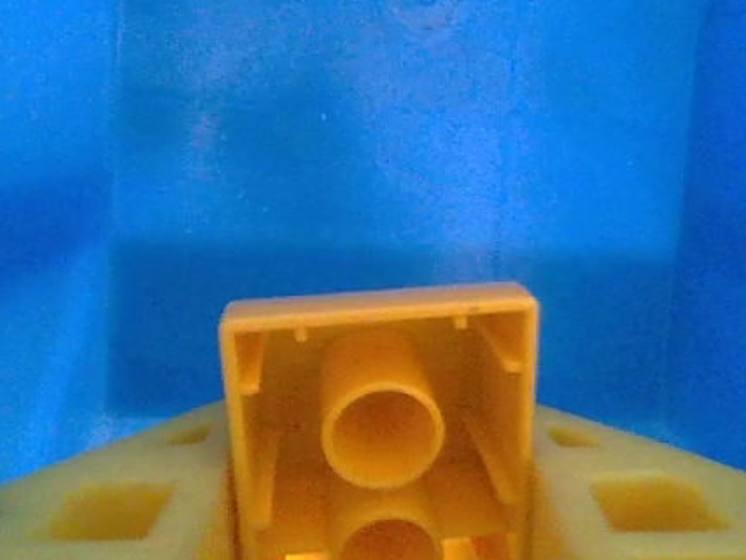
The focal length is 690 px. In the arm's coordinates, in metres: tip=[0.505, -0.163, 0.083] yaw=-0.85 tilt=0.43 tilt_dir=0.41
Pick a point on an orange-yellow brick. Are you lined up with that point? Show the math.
Orange-yellow brick: at (379, 436)
Spot straight below the gripper: (378, 443)
Offset right in the picture ≈ -0.002 m
Offset up in the picture ≈ 0.007 m
Picture right, in the arm's axes = (cos(yaw), sin(yaw)) = (cos(-0.85), sin(-0.85)) = (0.660, -0.751)
Picture up, in the arm's axes = (-sin(yaw), cos(yaw)) = (0.751, 0.660)
Move = offset right × picture right + offset up × picture up = -0.002 × (0.660, -0.751) + 0.007 × (0.751, 0.660) = (0.004, 0.006) m
Goal = tip + move = (0.505, -0.163) + (0.004, 0.006) = (0.509, -0.157) m
Length of the move = √(0.004² + 0.006²) = 0.007 m
Lined up (within 0.02 m)? 0.007 < 0.02, so yes
